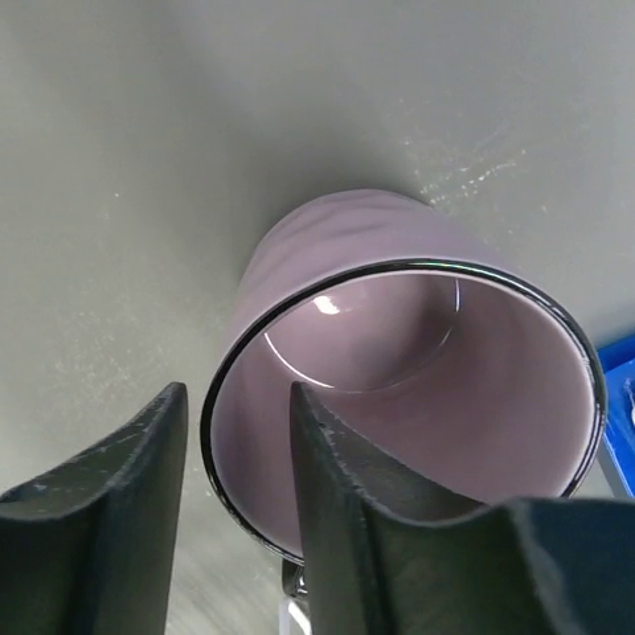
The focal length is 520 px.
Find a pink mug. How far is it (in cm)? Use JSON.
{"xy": [373, 303], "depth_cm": 18.5}
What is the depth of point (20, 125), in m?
0.171
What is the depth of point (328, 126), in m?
0.166
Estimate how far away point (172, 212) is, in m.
0.182
